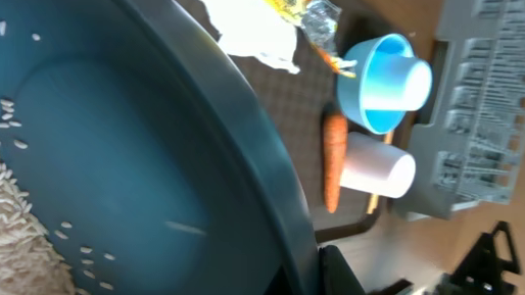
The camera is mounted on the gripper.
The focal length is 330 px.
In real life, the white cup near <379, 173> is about 3.5 inches long.
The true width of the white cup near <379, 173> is 2.4 inches.
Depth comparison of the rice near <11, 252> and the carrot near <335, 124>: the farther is the carrot.
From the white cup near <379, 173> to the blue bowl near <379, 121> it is 2.8 inches.
